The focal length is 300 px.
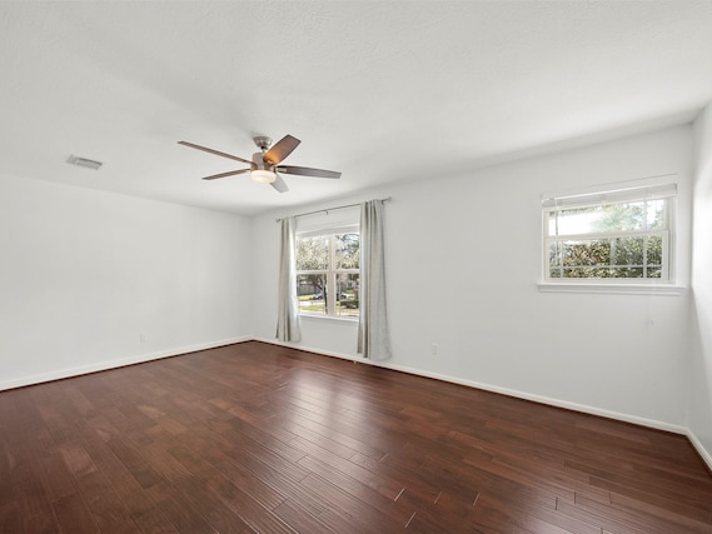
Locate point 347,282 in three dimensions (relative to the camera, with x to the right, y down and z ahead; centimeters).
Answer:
(-16, 24, 480)

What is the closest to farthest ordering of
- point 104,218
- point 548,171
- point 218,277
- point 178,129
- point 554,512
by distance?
point 554,512, point 178,129, point 548,171, point 104,218, point 218,277

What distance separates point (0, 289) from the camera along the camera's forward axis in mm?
3233

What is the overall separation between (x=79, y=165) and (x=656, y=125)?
5.32 meters

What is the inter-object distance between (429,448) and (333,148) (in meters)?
2.59

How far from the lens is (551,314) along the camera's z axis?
3042 millimetres

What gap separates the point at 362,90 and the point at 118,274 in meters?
4.31

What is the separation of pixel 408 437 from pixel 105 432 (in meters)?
2.47

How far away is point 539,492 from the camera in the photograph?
1.82 m

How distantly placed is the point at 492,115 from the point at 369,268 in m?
2.38

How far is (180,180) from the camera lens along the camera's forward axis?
142 inches

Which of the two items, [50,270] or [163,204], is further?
[163,204]

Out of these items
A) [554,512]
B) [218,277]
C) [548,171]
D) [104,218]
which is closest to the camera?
[554,512]

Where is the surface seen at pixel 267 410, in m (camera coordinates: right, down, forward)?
(-0.85, 1.36, 2.82)

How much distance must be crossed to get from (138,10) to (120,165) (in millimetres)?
2343

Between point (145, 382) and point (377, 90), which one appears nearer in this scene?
point (377, 90)

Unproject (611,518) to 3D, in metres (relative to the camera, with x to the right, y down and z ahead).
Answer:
(1.32, 1.31, 1.64)

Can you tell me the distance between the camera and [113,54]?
5.04ft

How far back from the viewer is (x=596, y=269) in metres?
2.97

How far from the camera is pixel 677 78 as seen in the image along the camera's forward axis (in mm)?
1923

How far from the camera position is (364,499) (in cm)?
172

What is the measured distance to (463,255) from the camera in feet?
11.7

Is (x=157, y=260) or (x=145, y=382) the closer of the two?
(x=145, y=382)
